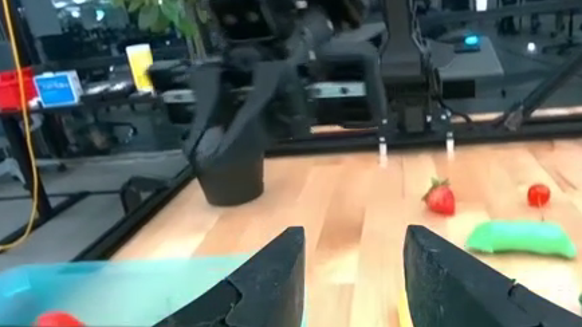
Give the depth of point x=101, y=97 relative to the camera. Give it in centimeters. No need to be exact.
About 221 centimeters.
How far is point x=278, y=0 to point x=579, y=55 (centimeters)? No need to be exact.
About 55 centimeters.
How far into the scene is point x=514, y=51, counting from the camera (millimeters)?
About 3582 millimeters.
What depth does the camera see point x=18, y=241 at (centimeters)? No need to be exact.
About 273 centimeters.
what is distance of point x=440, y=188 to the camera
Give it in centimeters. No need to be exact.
About 50 centimeters.
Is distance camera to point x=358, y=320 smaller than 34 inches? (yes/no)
Yes.
